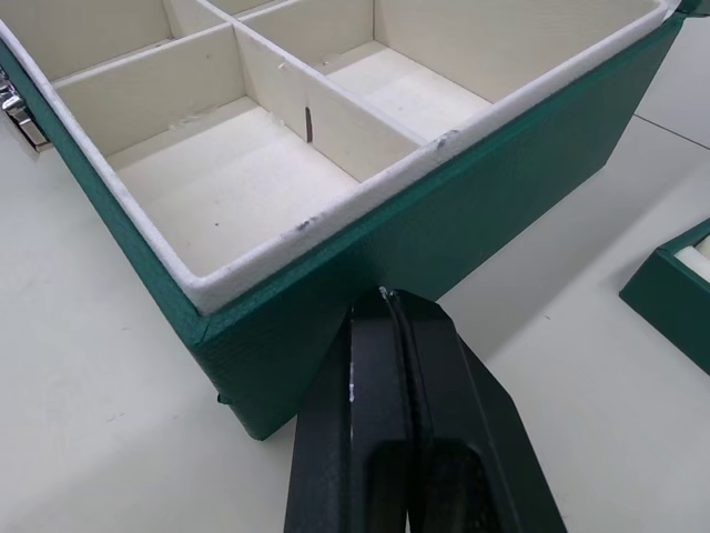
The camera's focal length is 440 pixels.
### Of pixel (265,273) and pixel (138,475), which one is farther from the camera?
pixel (138,475)

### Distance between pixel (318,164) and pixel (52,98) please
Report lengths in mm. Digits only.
89

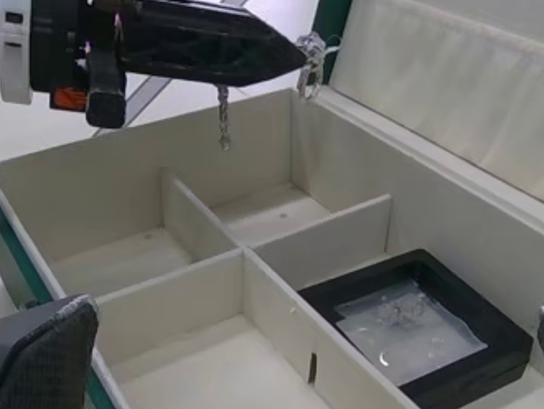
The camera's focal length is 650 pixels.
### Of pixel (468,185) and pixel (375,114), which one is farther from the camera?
pixel (375,114)

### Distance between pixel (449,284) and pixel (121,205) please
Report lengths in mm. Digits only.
157

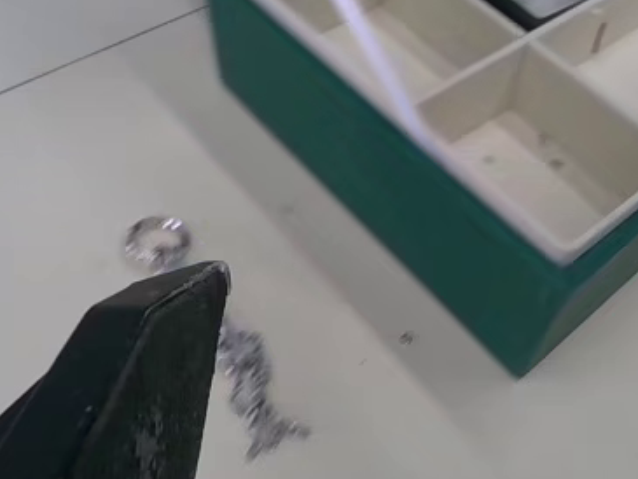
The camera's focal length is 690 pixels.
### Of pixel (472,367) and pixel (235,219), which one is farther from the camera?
pixel (235,219)

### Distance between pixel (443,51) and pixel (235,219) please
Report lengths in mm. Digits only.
113

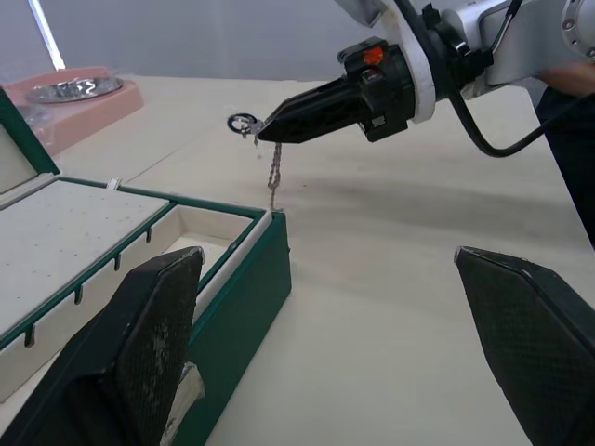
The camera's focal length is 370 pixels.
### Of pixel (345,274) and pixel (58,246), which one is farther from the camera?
pixel (345,274)

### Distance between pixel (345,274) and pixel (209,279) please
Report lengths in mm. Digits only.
110

